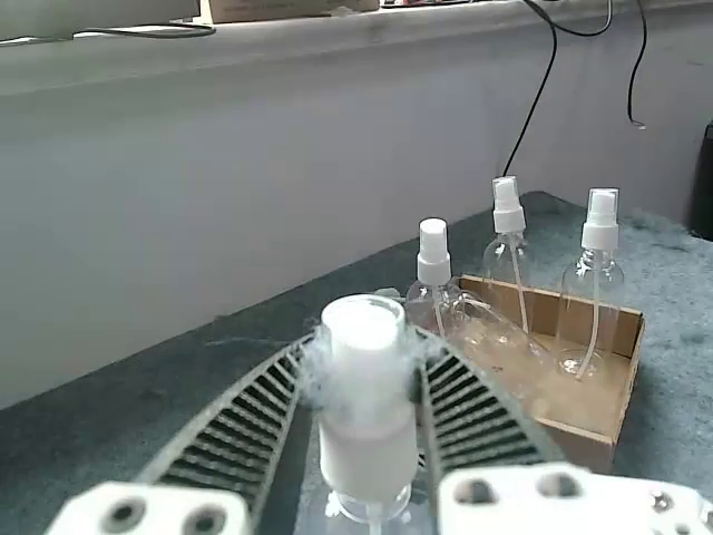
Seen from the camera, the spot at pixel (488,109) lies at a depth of 0.67 meters.
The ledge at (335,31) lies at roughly 0.48 meters from the camera.
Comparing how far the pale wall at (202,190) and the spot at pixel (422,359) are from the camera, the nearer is the spot at pixel (422,359).
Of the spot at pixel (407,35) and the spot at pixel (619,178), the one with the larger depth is the spot at pixel (619,178).
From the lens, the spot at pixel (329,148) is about 0.54 meters away.
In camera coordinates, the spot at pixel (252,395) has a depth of 0.11 meters.
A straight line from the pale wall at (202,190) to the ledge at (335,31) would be 0.20 meters long.
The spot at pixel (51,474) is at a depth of 0.37 meters.
